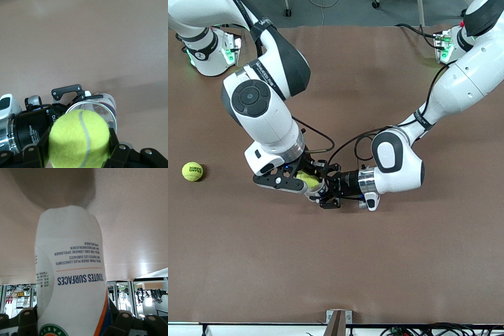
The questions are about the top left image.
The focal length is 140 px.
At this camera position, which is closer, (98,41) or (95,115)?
(95,115)

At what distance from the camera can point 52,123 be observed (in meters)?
0.218

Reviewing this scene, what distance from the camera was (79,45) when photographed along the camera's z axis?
407mm

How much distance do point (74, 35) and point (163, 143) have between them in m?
0.411

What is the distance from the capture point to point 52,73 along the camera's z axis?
0.435m

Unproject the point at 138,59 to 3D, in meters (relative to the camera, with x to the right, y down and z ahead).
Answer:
(0.152, -0.070, 0.373)

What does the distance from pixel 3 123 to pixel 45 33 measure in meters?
0.308

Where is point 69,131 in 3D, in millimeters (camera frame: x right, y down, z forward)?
(-13, 44, 126)

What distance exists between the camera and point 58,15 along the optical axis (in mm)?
414

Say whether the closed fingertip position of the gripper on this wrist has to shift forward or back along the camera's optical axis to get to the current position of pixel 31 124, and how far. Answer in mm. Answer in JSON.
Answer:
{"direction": "forward", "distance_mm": 47}

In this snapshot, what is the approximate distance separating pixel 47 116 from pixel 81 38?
26.9 centimetres

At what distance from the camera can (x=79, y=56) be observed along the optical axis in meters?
0.411

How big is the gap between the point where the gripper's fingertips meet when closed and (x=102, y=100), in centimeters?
8.8

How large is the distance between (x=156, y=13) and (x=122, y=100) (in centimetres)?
25.4

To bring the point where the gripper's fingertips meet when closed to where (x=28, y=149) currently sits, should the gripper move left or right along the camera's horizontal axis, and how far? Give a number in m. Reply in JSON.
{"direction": "left", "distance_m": 0.041}

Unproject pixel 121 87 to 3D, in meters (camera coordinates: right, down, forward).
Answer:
(0.110, 0.012, 0.390)

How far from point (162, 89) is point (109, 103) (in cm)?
21.4

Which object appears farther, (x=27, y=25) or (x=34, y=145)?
(x=27, y=25)

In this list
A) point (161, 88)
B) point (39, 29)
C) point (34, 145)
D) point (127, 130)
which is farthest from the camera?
point (39, 29)

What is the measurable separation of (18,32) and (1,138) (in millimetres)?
364

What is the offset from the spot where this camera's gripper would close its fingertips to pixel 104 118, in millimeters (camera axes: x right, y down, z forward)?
(38, -4, 60)

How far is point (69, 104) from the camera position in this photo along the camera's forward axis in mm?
270

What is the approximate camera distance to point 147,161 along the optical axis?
9.3 centimetres

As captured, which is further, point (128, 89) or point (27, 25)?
point (27, 25)

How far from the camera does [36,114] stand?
21.8 centimetres

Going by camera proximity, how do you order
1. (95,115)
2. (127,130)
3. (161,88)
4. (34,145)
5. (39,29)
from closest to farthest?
(34,145)
(95,115)
(161,88)
(127,130)
(39,29)

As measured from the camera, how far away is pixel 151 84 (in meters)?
0.371
